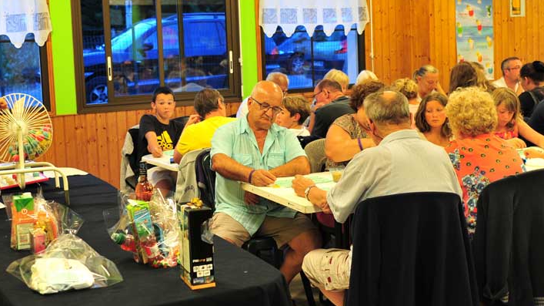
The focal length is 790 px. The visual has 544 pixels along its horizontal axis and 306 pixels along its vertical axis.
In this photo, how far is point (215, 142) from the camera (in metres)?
3.99

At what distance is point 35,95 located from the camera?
699 centimetres

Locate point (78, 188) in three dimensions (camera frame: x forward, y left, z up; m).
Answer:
(3.99, 0.98, -0.18)

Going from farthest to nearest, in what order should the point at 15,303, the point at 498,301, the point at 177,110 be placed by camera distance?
the point at 177,110, the point at 498,301, the point at 15,303

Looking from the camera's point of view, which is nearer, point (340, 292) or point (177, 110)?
point (340, 292)

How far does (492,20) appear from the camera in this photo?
9.18 metres

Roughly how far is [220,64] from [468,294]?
17.0ft

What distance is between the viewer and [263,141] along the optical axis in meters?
4.08

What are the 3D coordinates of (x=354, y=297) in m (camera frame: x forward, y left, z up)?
(2.92, -0.30, -0.53)

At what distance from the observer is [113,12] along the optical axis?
284 inches

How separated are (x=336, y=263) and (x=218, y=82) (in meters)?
4.67

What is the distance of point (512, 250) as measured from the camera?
3210mm

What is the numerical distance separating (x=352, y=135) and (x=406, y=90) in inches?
53.6

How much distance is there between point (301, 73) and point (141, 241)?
19.3 feet

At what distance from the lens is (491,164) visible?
3.37 meters

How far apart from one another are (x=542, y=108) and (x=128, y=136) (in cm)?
283

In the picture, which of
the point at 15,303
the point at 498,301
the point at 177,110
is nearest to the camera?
the point at 15,303

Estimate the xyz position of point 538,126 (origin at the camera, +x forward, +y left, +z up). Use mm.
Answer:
(5146, -1715, 167)

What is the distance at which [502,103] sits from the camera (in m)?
4.37

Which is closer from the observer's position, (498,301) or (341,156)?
(498,301)

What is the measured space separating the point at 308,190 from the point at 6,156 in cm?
149

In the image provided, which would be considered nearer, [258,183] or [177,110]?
[258,183]

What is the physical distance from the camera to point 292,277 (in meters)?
4.04
